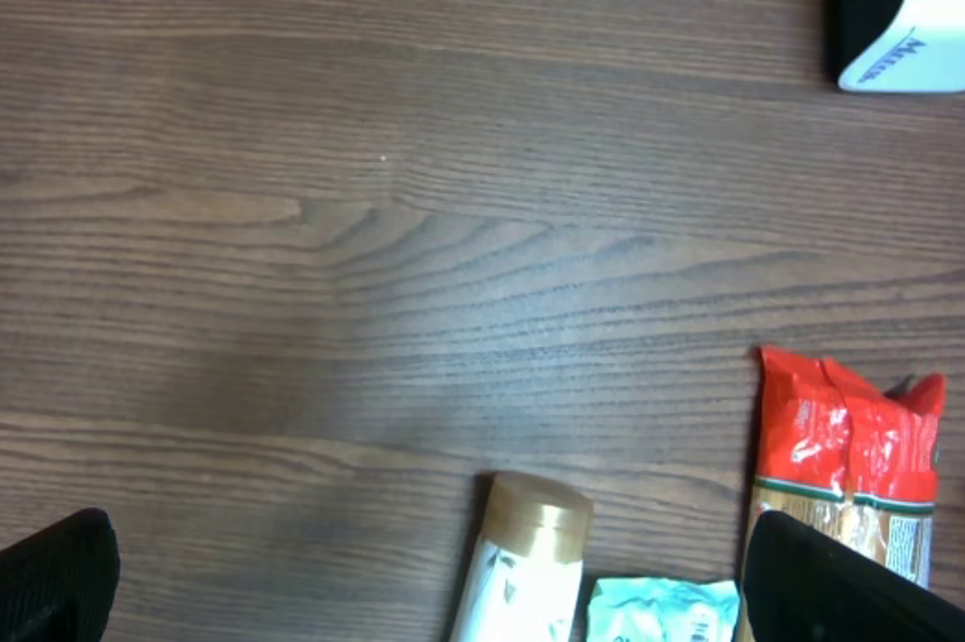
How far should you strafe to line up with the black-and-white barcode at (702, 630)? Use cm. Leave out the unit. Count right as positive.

13.4

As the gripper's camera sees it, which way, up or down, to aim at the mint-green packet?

down

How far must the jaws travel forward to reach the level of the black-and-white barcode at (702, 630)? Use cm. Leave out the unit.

12.3

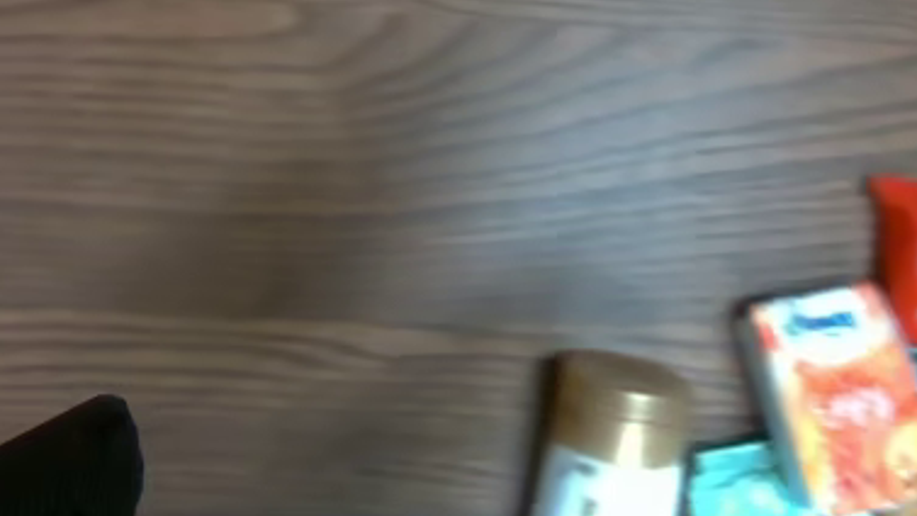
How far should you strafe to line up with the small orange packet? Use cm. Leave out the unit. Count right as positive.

10.7

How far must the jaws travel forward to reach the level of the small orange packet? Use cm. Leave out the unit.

14.7

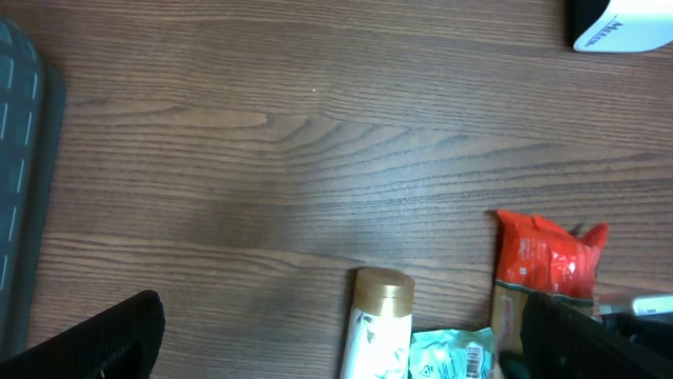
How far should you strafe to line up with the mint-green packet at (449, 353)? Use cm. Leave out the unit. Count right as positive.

9.3

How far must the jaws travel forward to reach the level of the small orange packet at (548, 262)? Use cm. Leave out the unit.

15.8

